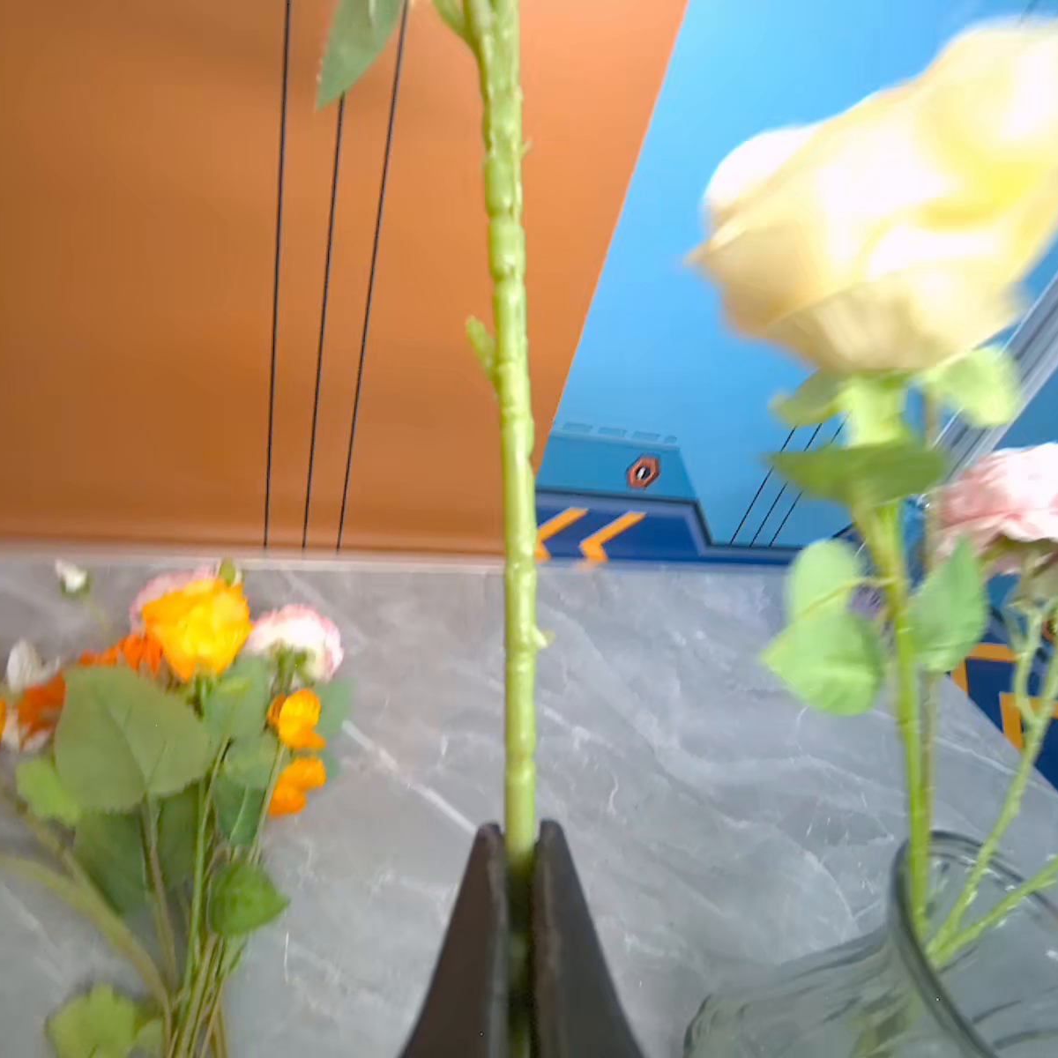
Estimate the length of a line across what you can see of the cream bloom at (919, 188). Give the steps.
True span: about 5.4 cm
Edges: (873, 96), (993, 335)
Apparent span = sqrt((993 - 873)^2 + (335 - 96)^2) = 267 px
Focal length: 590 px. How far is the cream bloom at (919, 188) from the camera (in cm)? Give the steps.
Distance from the camera = focal length * true span / apparent span = 590 * 5.4 / 267 = 11.9 cm
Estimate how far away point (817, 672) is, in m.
0.189
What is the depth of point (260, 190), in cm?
43.6
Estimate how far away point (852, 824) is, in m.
0.540
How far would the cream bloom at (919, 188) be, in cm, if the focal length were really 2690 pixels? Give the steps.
Distance from the camera = focal length * true span / apparent span = 2690 * 5.4 / 267 = 54.4 cm
